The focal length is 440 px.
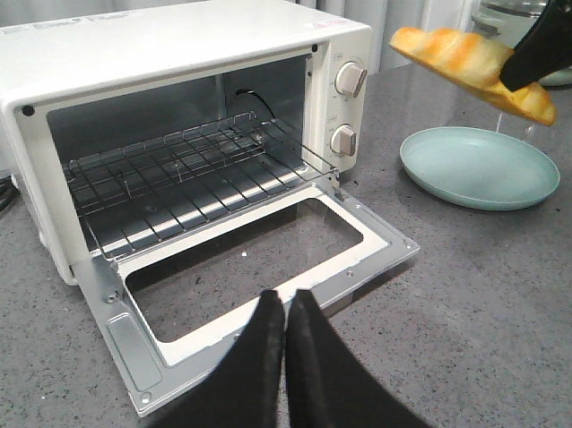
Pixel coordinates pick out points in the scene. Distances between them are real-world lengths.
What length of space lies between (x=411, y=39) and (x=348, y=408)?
15.33 inches

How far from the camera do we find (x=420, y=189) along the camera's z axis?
57.7 cm

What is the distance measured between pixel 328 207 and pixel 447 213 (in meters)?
0.158

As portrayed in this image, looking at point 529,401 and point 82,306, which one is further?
point 82,306

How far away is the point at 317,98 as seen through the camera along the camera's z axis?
0.476 meters

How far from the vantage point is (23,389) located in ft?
1.148

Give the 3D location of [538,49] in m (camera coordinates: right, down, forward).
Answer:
(0.197, -0.129, 0.344)

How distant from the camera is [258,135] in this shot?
1.943ft

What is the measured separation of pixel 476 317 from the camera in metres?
0.413

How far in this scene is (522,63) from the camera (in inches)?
13.96

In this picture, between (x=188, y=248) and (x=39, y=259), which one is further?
(x=39, y=259)

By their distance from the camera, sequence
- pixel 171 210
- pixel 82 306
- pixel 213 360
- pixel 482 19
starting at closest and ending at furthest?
1. pixel 213 360
2. pixel 82 306
3. pixel 171 210
4. pixel 482 19

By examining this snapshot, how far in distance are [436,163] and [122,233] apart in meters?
0.426

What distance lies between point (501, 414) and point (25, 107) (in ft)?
1.352

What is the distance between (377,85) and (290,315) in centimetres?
83.7

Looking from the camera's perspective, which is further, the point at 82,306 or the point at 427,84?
the point at 427,84

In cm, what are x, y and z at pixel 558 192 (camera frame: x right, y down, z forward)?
(35.1, -2.7, 57.4)

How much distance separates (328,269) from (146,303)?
0.567 ft

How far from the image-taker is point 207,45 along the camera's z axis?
1.295ft

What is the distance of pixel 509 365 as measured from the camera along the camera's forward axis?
0.374m

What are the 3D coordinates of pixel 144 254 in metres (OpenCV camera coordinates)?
(-0.131, 0.038, 0.414)

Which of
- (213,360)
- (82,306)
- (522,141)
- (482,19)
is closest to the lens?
(213,360)

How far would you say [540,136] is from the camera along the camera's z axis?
698 millimetres
